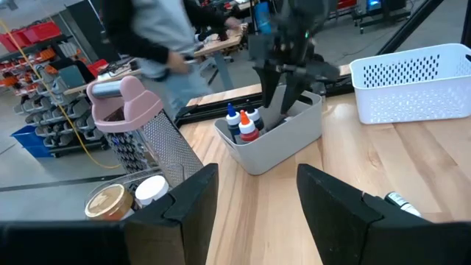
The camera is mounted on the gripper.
From the camera's view, to catch the bottle at column 249, row 132 before it topples sideways into the grater, put the support on its left or right side?
=> Left
In the camera image, does the grater fail to be on the gripper's left?
=> No
